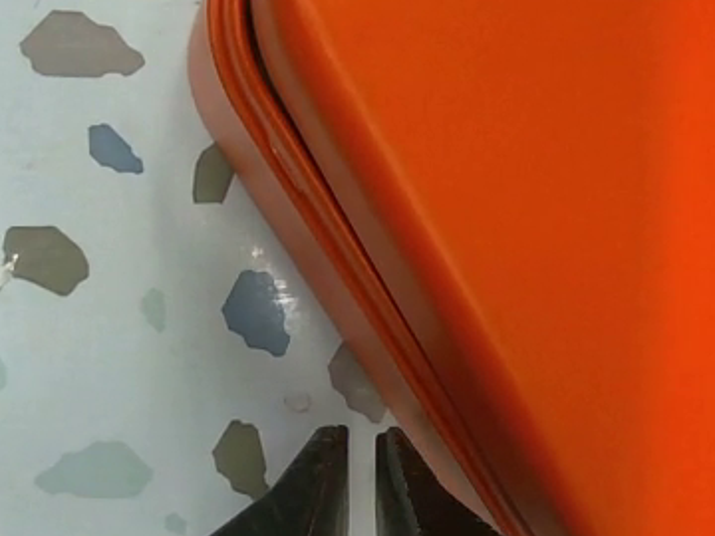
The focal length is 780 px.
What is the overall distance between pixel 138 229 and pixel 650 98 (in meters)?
0.098

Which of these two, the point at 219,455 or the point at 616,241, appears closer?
the point at 616,241

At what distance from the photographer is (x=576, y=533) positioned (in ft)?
0.339

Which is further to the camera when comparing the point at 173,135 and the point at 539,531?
the point at 173,135

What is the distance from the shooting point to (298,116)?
9.4 centimetres

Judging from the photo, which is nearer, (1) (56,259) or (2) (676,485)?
(2) (676,485)

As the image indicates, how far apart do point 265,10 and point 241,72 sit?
15 mm

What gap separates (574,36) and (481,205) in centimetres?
2.3

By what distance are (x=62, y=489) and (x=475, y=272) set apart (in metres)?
0.106

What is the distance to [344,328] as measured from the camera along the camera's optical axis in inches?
6.30

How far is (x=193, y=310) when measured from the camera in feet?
0.521

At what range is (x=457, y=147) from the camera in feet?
0.302

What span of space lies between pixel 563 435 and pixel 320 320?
0.075 metres

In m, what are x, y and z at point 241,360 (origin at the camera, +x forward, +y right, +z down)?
(0.162, -0.024, 0.019)

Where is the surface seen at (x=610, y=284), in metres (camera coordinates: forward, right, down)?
(0.100, 0.032, 0.002)

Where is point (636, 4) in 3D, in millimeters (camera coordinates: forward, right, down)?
(97, 34, -32)

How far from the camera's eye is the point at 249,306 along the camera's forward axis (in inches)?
6.36

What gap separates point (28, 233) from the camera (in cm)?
14.9

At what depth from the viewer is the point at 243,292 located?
6.33 inches

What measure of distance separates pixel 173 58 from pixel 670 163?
0.312 ft

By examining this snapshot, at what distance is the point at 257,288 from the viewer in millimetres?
162
